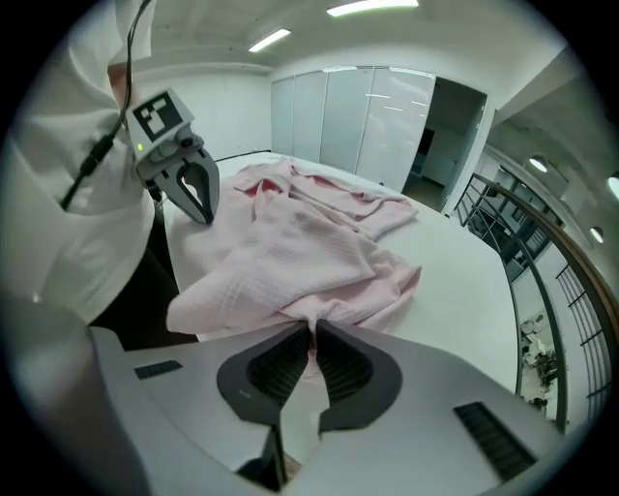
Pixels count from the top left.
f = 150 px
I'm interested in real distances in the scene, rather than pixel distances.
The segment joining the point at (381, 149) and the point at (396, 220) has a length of 3.05 m.
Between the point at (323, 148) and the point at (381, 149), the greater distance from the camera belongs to the point at (323, 148).
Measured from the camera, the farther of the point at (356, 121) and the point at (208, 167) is the point at (356, 121).
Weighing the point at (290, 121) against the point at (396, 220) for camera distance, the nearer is the point at (396, 220).
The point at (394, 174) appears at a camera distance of 2.47 m.
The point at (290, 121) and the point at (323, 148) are 1.41 m apart.
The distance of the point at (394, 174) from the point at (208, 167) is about 3.19 m.
